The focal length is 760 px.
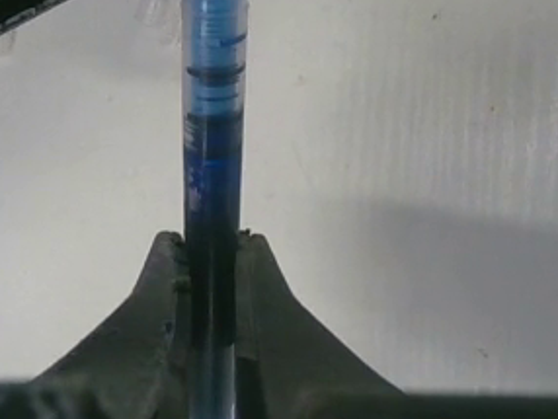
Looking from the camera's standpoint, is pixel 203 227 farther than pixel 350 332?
No

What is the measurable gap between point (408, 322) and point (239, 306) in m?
0.102

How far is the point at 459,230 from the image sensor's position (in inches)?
7.45

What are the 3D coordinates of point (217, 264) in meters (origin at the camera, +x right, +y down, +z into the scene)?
(-0.010, 0.009, 0.126)

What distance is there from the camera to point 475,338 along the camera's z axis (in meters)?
0.189

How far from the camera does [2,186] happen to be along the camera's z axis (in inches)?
12.85

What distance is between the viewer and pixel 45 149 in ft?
0.993

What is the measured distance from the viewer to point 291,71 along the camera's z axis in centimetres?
21.8

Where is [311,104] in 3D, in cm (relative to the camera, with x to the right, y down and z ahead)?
(0.9, -3.0, 21.5)

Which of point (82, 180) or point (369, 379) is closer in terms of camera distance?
point (369, 379)

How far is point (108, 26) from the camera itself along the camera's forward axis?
10.67 inches

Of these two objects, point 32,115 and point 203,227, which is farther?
point 32,115

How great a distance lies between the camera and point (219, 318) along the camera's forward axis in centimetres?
12.8

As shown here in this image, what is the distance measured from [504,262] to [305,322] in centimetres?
9.6

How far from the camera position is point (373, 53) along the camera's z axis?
201mm

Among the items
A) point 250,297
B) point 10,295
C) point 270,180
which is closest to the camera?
point 250,297

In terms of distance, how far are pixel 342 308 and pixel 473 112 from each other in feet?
0.214

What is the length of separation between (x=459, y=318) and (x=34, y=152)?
0.194m

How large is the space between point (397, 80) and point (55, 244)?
167mm

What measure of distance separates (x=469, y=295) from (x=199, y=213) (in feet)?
0.297

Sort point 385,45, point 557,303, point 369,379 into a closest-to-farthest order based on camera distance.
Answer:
1. point 369,379
2. point 557,303
3. point 385,45

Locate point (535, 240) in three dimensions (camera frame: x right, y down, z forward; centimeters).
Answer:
(5.8, 0.7, 17.7)

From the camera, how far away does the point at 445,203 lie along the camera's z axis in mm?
191
